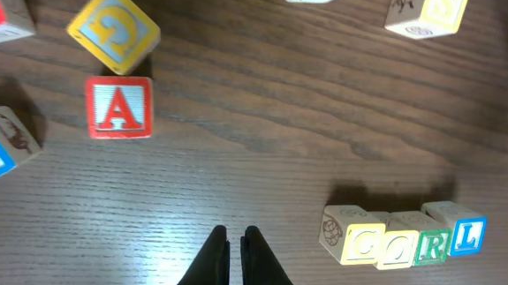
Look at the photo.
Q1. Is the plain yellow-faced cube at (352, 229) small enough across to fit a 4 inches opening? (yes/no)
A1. yes

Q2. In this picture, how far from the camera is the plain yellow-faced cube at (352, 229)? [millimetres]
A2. about 188 millimetres

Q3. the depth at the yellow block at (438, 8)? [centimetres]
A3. about 17 centimetres

